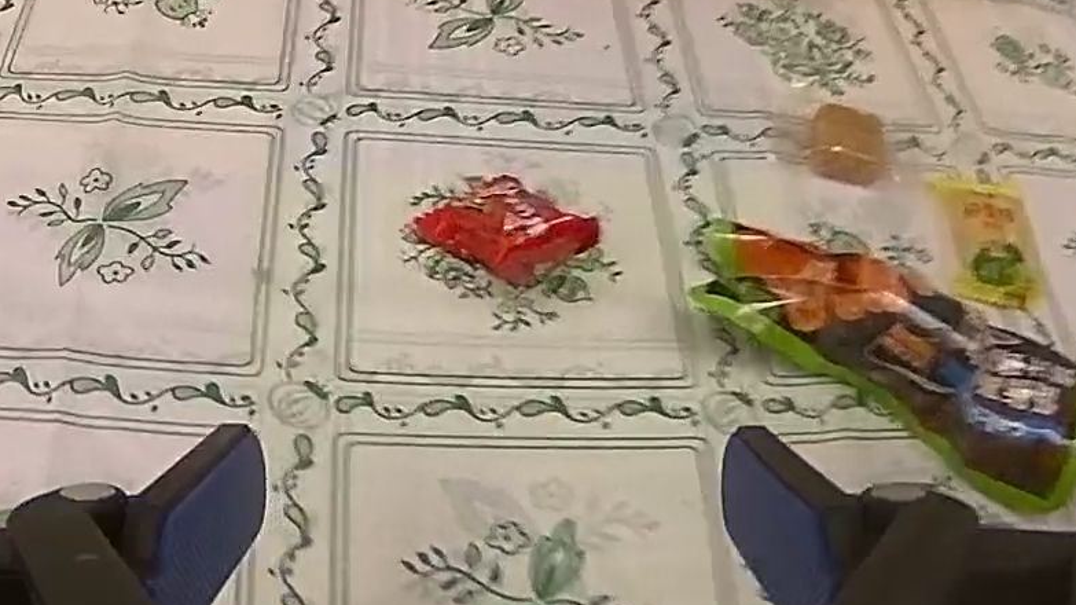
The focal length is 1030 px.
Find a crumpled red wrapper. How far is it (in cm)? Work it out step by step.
Pixel: (509, 226)
Edge pixels: (485, 272), (526, 185)
Size in the image = √((526 − 485)² + (272 − 185)²) = 96 px
Physical size ≈ 2.3 cm
Distance from the camera = focal length × physical size ÷ size in the image = 1030 × 2.3 ÷ 96 = 24.7 cm
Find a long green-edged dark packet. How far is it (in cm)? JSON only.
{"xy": [902, 362], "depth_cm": 22.8}
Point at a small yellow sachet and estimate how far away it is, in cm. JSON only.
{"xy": [984, 241], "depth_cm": 26.6}
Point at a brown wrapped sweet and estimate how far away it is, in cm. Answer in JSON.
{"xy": [845, 143], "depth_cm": 28.3}
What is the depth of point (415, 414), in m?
0.223
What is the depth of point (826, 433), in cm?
23.4
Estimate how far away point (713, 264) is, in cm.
25.5
